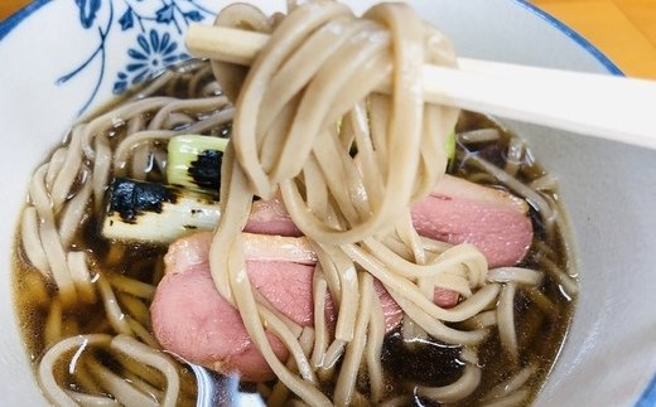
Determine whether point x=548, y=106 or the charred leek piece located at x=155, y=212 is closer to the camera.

Point x=548, y=106.

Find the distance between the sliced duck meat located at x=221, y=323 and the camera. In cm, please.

About 29.8 centimeters.

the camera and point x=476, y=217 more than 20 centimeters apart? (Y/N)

Y.

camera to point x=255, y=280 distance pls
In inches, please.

About 11.8 inches.

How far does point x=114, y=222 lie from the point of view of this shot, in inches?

About 12.4 inches.

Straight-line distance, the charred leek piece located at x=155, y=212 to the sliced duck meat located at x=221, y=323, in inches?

About 1.5 inches.

